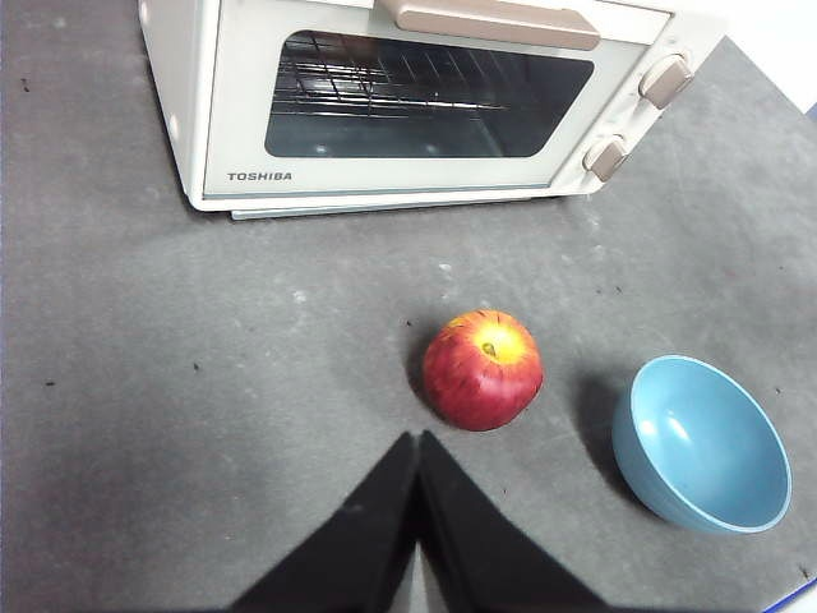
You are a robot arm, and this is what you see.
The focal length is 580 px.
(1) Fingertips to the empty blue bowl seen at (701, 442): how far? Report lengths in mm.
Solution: About 373 millimeters.
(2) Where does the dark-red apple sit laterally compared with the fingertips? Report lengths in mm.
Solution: Right 38 millimeters.
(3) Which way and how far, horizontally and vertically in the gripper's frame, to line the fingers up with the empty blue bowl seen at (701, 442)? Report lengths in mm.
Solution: Right 206 millimeters and down 171 millimeters.
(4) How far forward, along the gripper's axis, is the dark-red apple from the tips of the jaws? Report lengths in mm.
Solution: About 200 millimeters.
